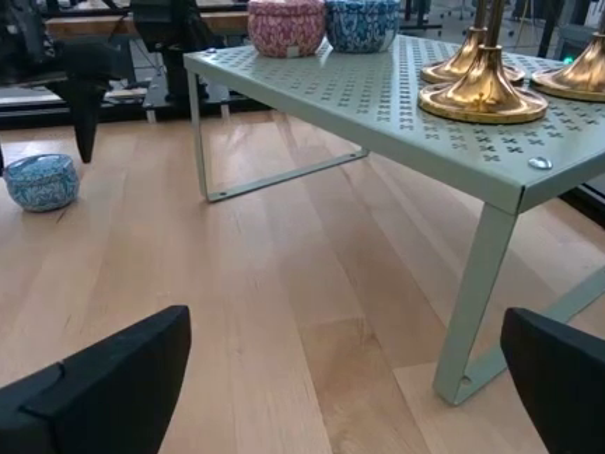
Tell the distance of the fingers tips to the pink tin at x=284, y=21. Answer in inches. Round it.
12in
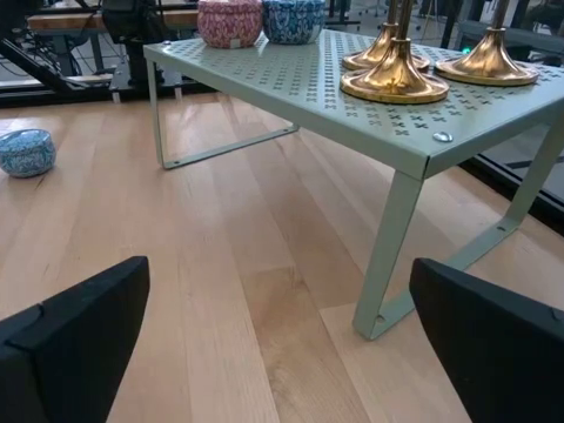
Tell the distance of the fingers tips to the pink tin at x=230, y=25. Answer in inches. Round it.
12in
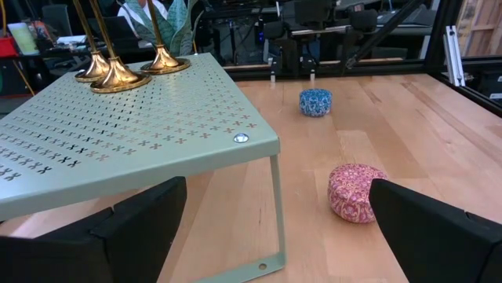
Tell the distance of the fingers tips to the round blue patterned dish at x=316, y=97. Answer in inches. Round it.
16in
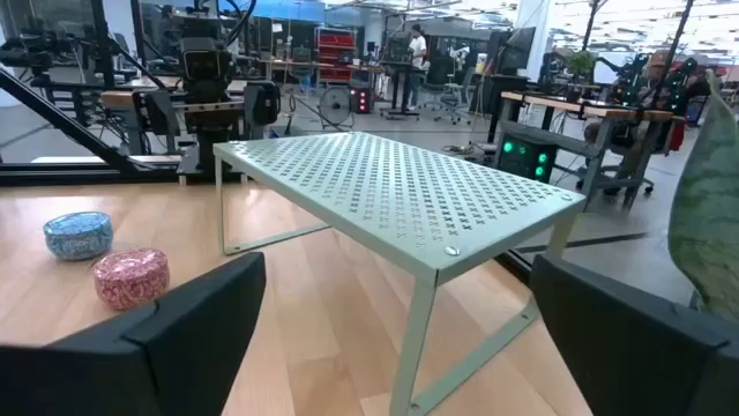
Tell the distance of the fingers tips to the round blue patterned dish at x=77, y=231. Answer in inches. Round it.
18in
